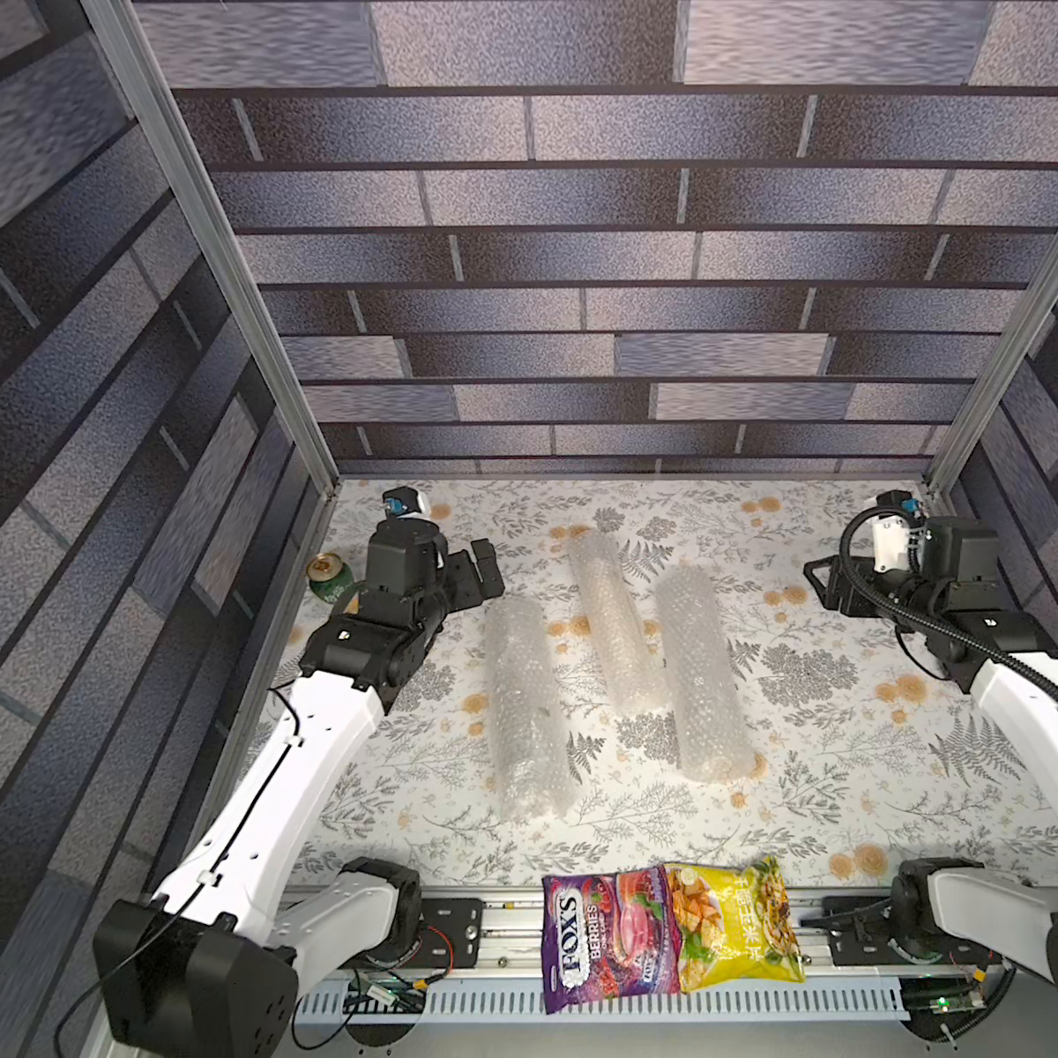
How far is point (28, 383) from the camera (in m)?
0.611
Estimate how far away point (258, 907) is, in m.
0.408
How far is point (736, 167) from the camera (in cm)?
85.9
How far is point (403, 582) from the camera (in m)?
0.571
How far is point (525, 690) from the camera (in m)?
0.867
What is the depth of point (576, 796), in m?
0.861
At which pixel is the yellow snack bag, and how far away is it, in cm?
(735, 926), 72.4 cm
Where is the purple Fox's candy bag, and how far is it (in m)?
(607, 935), 0.730 m
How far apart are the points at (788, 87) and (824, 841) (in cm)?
94.3
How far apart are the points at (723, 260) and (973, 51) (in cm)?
36.4
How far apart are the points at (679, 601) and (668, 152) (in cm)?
62.2
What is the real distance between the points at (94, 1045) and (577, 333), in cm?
108.4
